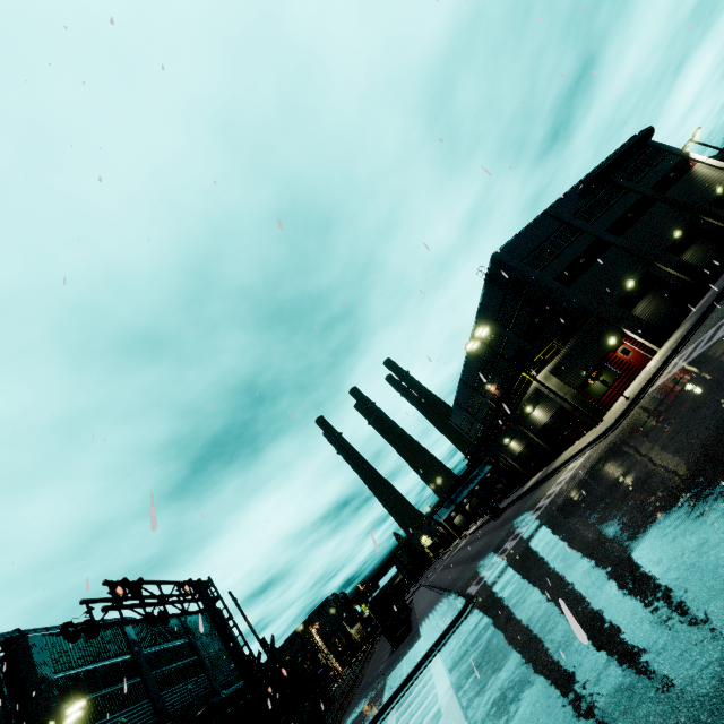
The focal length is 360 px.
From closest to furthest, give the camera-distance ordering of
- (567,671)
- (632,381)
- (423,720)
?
1. (567,671)
2. (423,720)
3. (632,381)

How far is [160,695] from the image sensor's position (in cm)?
2559

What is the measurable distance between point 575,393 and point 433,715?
72.0ft

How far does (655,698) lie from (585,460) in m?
18.0

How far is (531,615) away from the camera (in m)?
8.98

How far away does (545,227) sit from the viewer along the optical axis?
34.5 m

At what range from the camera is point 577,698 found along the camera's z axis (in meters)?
5.06

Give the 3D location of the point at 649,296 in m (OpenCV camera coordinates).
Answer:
(23.60, -5.33, 29.67)

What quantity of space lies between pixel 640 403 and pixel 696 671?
59.8 feet

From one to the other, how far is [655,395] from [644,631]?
15.5m

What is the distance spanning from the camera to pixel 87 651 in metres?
23.5

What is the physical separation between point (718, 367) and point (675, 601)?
1018 cm

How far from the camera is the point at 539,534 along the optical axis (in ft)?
50.5

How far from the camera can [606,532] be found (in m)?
8.91

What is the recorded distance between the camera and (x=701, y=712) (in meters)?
3.38

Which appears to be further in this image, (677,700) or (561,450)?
(561,450)

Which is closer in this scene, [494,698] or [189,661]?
[494,698]

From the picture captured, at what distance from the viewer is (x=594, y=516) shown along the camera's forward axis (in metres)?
10.7

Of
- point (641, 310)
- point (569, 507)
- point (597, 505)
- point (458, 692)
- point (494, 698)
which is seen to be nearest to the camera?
point (494, 698)

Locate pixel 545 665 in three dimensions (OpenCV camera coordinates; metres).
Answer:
(3.30, 5.46, 6.50)

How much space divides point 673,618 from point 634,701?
3.85 feet

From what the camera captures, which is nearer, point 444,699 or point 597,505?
point 444,699

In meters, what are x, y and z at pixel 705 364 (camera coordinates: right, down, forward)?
(12.49, 0.10, 13.17)
